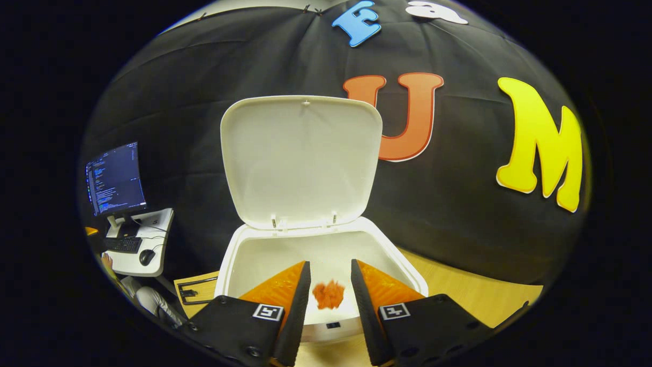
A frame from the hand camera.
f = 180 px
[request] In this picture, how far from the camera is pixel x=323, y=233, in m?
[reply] 0.244 m
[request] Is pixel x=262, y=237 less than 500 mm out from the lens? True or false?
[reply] True
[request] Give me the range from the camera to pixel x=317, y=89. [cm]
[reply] 56.6 cm
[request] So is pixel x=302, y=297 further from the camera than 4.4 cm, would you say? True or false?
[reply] True
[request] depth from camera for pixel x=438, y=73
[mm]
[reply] 272 mm
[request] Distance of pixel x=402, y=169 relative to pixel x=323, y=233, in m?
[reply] 0.306 m
